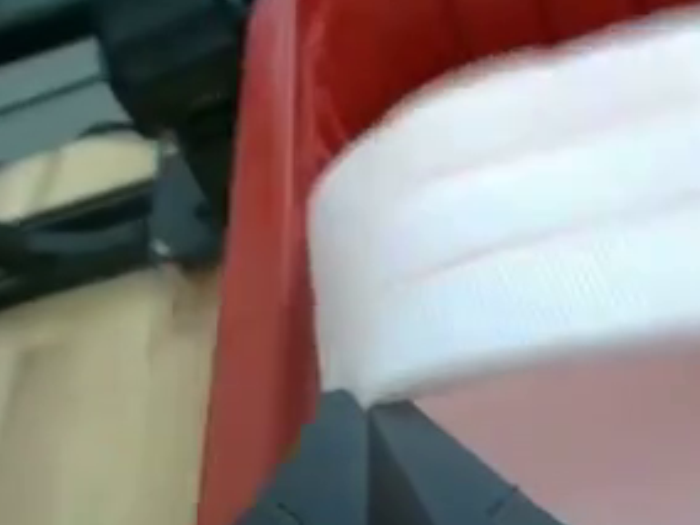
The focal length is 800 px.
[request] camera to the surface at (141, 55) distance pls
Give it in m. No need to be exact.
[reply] Depth: 0.41m.
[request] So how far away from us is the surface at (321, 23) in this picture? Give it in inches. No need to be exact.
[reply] The surface at (321, 23) sits about 11in away.
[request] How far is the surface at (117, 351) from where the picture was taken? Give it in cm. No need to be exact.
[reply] I'd estimate 47cm.
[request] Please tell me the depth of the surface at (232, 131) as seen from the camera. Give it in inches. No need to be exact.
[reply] I'd estimate 18in.
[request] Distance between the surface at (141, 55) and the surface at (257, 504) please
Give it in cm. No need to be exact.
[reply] It comes to 38cm.
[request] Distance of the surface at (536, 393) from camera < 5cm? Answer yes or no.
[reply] No.
